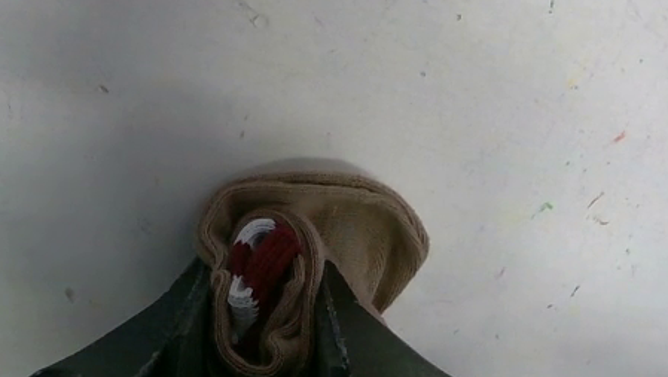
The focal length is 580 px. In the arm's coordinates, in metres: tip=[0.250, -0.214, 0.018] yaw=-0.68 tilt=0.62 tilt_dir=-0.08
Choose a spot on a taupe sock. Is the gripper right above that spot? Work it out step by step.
Taupe sock: pixel (348, 221)
Where the gripper would land: (249, 249)
Offset right in the image ≈ 0.026 m
Offset up in the image ≈ 0.004 m
Image right, in the arm's axes = (cos(yaw), sin(yaw)) = (cos(-0.68), sin(-0.68)) = (0.778, -0.629)
Image up, in the arm's axes = (-sin(yaw), cos(yaw)) = (0.629, 0.778)
Move = offset right × image right + offset up × image up = 0.026 × (0.778, -0.629) + 0.004 × (0.629, 0.778) = (0.023, -0.013) m
New position = tip + move = (0.250, -0.214) + (0.023, -0.013) = (0.273, -0.227) m
Distance to move = √(0.023² + (-0.013)²) = 0.026 m
Lined up (within 0.02 m)? 0.026 ≥ 0.02, so no
